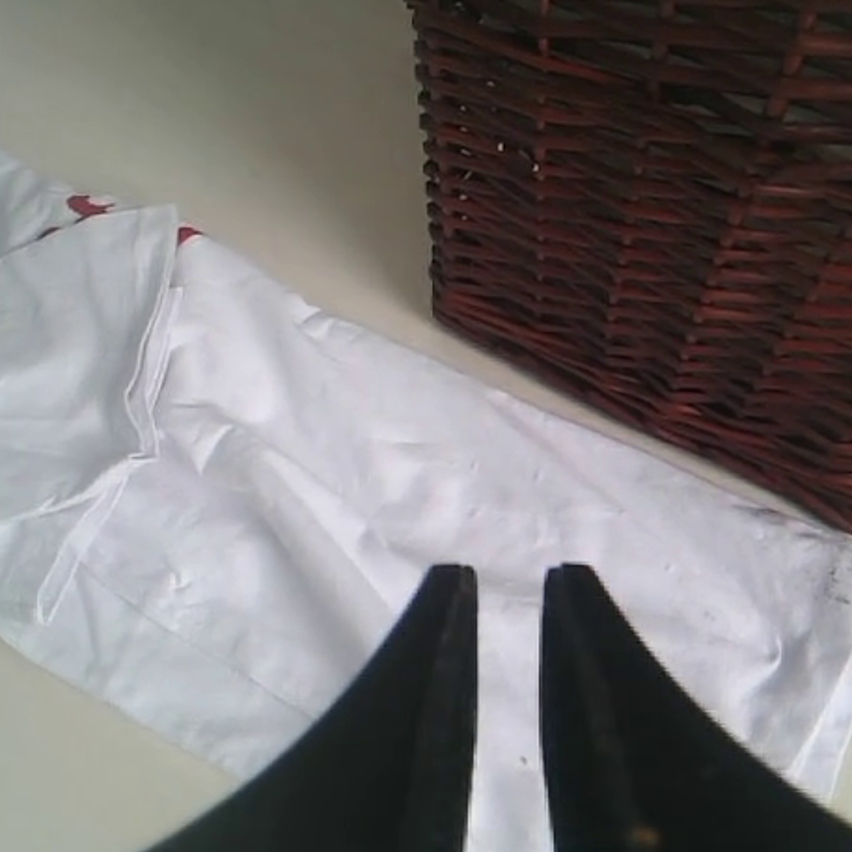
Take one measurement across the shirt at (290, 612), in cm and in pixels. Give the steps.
Real size ≈ 22.1 cm
Edge pixels: (216, 763), (417, 355)
Size in the image = √((417 - 216)² + (763 - 355)²) = 455 px
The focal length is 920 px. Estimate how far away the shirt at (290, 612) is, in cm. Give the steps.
Distance from the camera = focal length · real size / size in the image = 920 · 22.1 / 455 = 44.7 cm
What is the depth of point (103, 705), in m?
0.402
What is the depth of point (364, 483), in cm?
46.2
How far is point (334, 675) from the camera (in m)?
0.409
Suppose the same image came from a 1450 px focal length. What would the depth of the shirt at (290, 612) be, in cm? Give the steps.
Distance from the camera = focal length · real size / size in the image = 1450 · 22.1 / 455 = 70.4 cm
